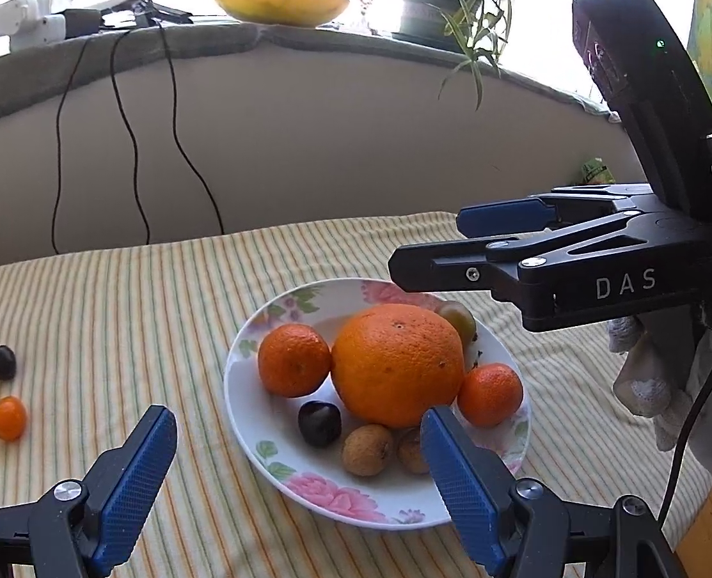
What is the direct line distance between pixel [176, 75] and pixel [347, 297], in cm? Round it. Close to 32cm.
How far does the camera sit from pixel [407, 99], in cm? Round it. It's about 52cm away.
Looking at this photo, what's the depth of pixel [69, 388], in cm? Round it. Roughly 19cm from the viewpoint.
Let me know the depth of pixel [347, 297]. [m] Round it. It's about 0.27m away.
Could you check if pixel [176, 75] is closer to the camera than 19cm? no
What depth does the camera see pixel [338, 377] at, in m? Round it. Looks like 0.20m.
